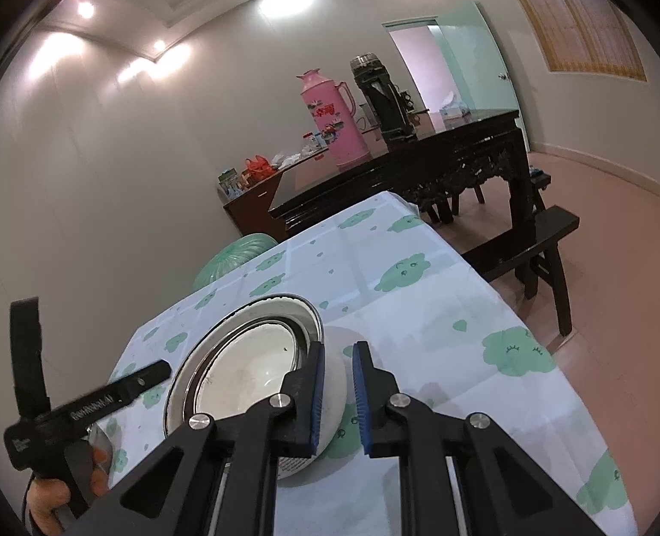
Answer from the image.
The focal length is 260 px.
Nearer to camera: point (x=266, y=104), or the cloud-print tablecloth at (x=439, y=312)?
The cloud-print tablecloth at (x=439, y=312)
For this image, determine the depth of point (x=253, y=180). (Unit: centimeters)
About 259.6 cm
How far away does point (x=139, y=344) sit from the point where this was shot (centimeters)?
About 51.0 cm
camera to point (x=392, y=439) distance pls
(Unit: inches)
About 2.5 in
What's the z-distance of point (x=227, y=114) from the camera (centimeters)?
About 236.5 cm
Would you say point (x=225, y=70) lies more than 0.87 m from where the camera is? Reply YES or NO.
YES
